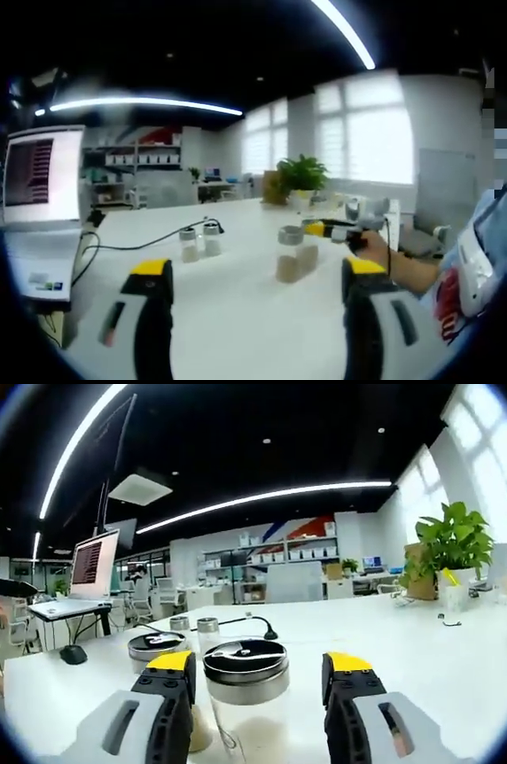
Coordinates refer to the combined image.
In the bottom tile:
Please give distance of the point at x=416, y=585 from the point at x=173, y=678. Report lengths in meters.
0.912 m or so.

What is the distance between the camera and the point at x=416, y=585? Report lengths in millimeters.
Estimated at 590 mm.

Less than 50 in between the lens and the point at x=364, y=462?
Nope

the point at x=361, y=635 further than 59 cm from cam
Nope

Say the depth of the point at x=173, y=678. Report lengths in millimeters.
Around 73 mm.

